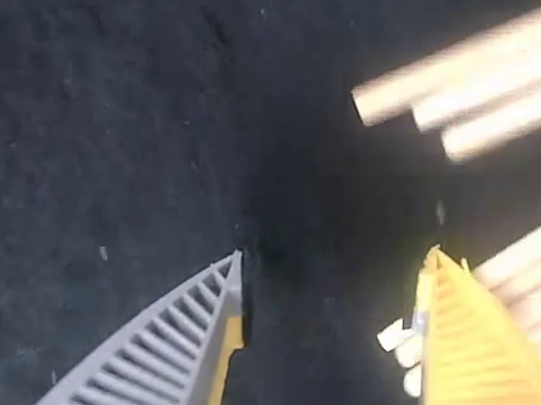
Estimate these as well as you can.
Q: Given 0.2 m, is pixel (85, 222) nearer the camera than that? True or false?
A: true
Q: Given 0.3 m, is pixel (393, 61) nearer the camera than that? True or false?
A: true
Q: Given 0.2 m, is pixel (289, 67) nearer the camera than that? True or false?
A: true
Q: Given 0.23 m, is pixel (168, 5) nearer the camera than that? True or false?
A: true
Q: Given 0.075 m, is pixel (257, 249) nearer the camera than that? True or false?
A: false
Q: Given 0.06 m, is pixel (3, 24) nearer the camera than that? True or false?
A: false
